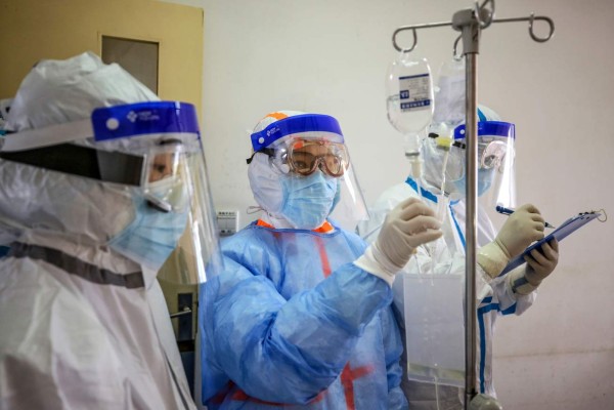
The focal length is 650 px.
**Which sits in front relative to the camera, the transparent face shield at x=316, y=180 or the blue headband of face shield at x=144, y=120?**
The blue headband of face shield is nearer.

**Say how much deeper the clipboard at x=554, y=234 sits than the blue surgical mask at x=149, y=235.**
Around 0.297 m, I think.

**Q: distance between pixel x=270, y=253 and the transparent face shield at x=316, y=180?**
Just about 0.188 m.

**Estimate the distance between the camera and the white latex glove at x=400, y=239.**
It's roughly 1.142 m from the lens.

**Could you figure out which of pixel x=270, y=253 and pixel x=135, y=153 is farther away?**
Pixel x=270, y=253 is farther.

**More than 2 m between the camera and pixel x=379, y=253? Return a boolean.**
false

